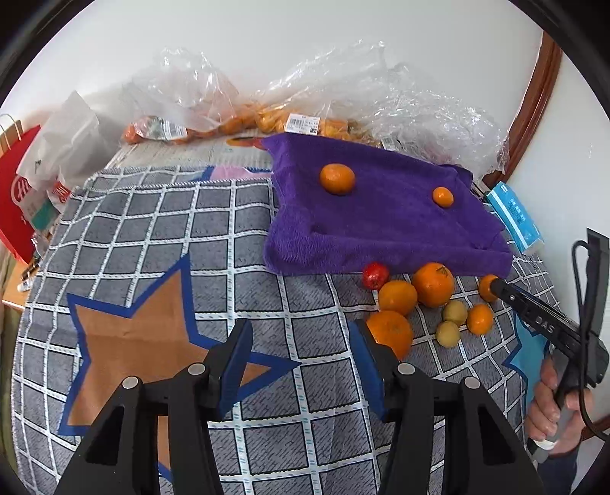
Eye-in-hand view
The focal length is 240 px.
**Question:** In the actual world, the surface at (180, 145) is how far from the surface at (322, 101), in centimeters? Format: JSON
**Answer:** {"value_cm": 24.8}

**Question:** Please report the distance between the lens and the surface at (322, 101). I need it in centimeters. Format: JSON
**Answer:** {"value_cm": 33.3}

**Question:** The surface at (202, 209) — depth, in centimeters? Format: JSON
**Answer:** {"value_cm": 22.1}

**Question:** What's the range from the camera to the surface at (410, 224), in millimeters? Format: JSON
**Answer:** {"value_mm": 270}

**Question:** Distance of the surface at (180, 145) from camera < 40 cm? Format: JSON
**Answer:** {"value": true}

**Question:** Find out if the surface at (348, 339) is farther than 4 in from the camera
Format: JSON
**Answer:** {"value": true}

